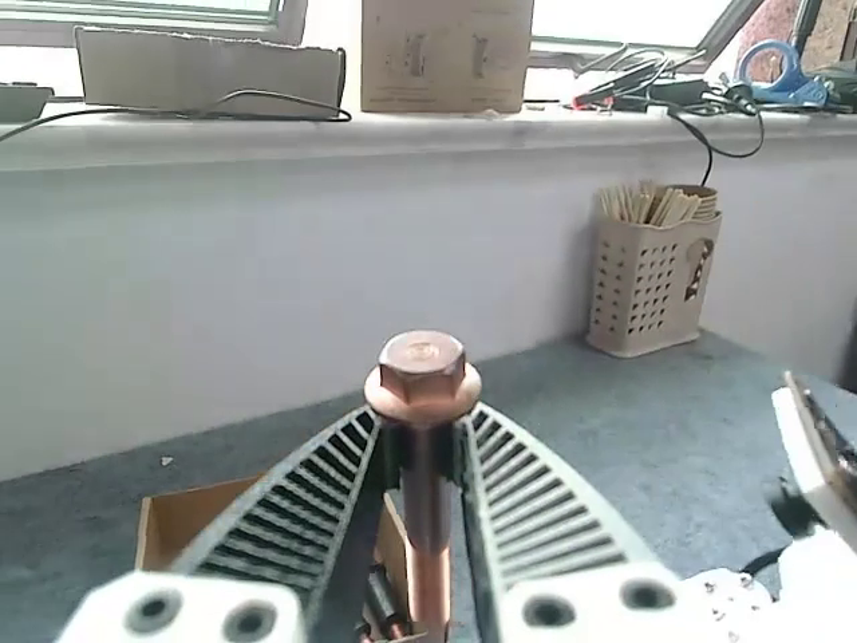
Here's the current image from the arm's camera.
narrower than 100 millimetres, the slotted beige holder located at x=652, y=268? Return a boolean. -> false
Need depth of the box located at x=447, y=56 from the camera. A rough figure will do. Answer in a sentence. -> It's 549 millimetres away.
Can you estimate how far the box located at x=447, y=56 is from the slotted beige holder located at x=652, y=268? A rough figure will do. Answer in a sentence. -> The distance is about 305 millimetres.
